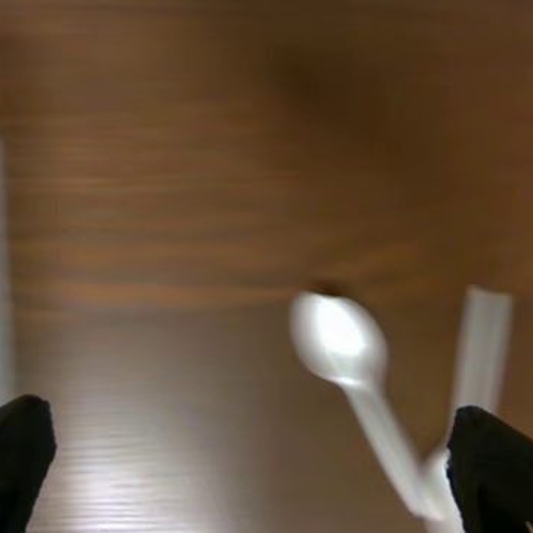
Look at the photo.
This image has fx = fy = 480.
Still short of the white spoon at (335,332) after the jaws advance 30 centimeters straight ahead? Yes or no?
No
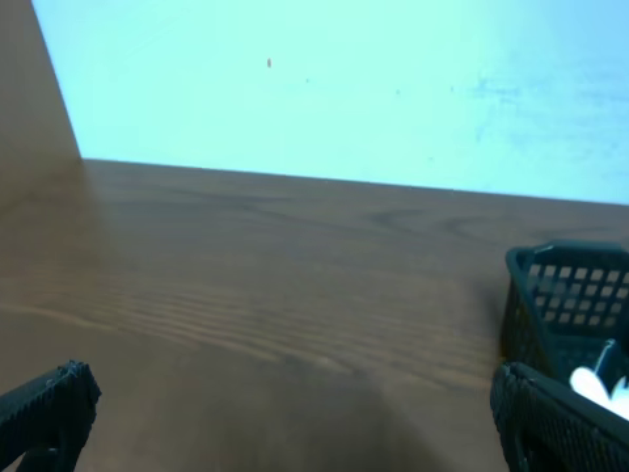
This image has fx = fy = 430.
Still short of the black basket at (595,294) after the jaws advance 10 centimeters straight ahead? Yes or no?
Yes
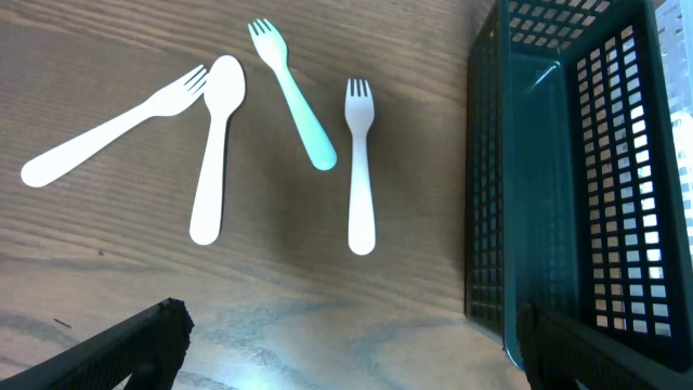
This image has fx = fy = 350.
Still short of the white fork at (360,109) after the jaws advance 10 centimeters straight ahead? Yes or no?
Yes
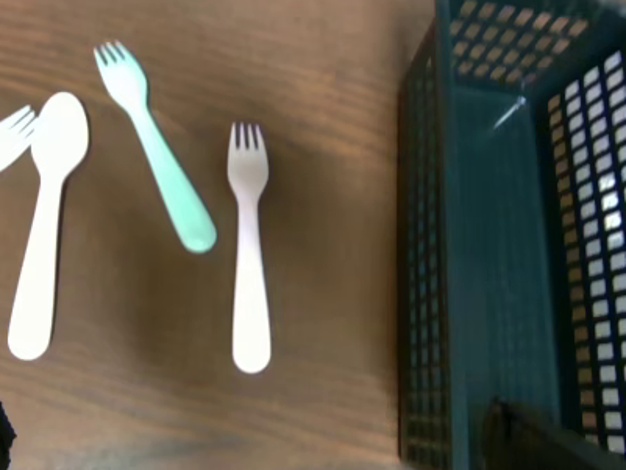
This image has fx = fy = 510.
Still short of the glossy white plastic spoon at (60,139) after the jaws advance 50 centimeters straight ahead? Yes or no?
No
